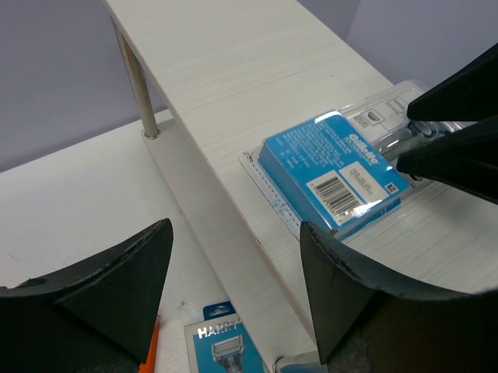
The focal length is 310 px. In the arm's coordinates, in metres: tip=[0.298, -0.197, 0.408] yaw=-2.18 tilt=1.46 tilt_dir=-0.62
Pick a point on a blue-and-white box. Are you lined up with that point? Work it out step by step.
Blue-and-white box: pixel (339, 186)
Going straight down, the gripper lands at: (225, 332)
Offset right in the picture ≈ 0.067 m
Offset up in the picture ≈ 0.044 m
Picture right, in the arm's axes = (cos(yaw), sin(yaw)) = (cos(-2.18), sin(-2.18)) = (-0.572, -0.820)
Picture up, in the arm's axes = (-sin(yaw), cos(yaw)) = (0.820, -0.572)
Move = offset right × picture right + offset up × picture up = 0.067 × (-0.572, -0.820) + 0.044 × (0.820, -0.572) = (-0.002, -0.080) m
Goal = tip + move = (0.298, -0.197) + (-0.002, -0.080) = (0.296, -0.277) m
Length of the move = √((-0.002)² + (-0.080)²) = 0.080 m
Lined up (within 0.02 m)? 0.080 ≥ 0.02, so no
